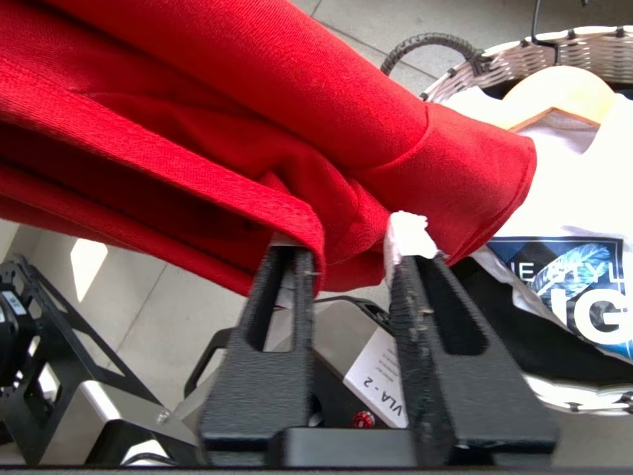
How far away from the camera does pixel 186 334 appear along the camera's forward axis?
1.130m

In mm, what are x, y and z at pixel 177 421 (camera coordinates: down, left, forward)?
(185, 140, 426)

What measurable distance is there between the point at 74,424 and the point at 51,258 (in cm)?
130.8

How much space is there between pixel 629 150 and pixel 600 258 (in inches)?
3.91

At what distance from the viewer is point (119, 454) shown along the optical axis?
388 mm

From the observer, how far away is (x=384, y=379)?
564 millimetres

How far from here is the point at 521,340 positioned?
431 mm

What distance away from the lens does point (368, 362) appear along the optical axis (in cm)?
57.8

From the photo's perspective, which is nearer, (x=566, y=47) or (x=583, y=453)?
(x=566, y=47)

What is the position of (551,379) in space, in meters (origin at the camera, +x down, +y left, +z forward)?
(0.142, -0.236, 0.426)

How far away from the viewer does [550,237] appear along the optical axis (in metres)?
0.391

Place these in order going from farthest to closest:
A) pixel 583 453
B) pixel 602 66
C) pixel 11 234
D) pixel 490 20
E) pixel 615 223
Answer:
pixel 11 234 → pixel 490 20 → pixel 583 453 → pixel 602 66 → pixel 615 223

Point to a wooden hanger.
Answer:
[556, 92]

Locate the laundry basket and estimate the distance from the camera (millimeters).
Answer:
(548, 53), 442 millimeters

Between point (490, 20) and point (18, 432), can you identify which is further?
point (490, 20)

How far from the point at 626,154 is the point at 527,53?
15.0 cm

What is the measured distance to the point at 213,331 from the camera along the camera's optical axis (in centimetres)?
108.4

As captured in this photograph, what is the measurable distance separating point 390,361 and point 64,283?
1.299 metres

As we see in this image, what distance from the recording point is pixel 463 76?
18.99 inches
